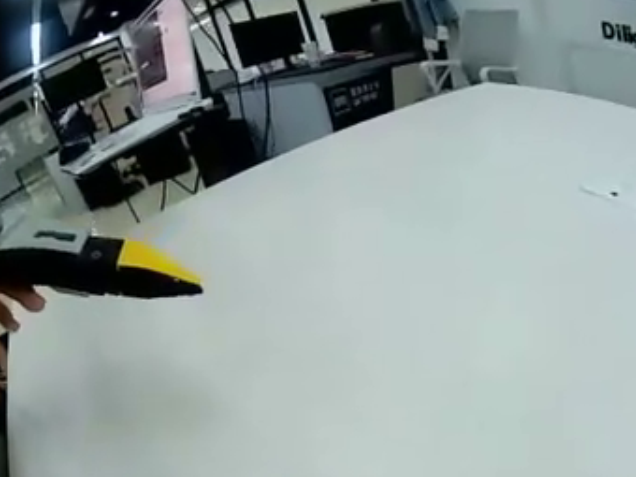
Quick one: the surface at (x=436, y=66) or the surface at (x=75, y=410), which is farther out from the camera?
surface at (x=436, y=66)
Quick one: the surface at (x=406, y=66) or the surface at (x=283, y=266), which is farther out from the camera?
surface at (x=406, y=66)
Quick one: the surface at (x=262, y=281) or the surface at (x=464, y=124), which is farther out from the camera?
surface at (x=464, y=124)
What's the camera depth reading for the surface at (x=32, y=23) in cm? A rough figure will do. Number only.
333
